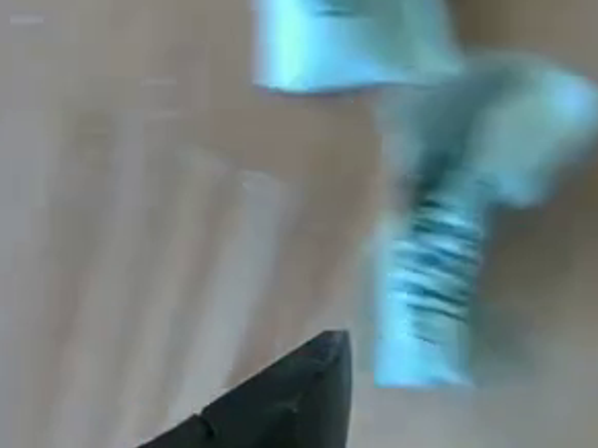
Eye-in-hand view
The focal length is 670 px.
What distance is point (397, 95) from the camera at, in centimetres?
about 9.8cm
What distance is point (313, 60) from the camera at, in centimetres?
about 9.8cm
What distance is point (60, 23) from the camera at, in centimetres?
about 11.8cm
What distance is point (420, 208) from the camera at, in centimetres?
about 10.5cm
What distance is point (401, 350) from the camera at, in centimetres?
about 11.3cm
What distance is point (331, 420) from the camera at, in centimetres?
about 9.7cm
